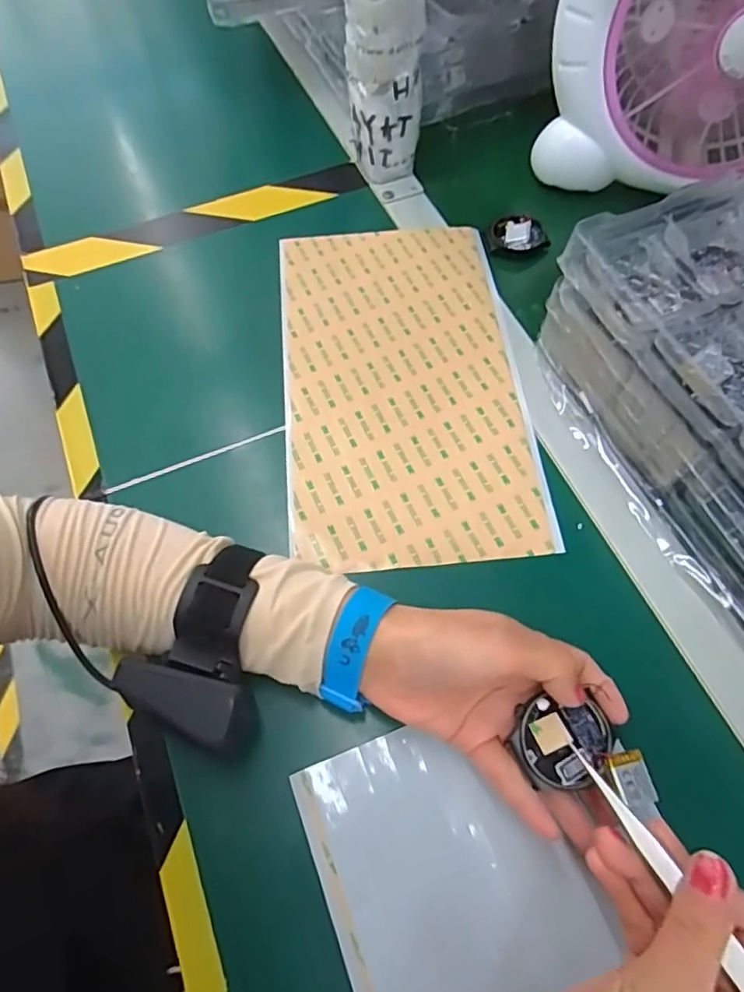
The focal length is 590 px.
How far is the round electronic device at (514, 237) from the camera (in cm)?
49.5
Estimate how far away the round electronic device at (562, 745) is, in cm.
28.2
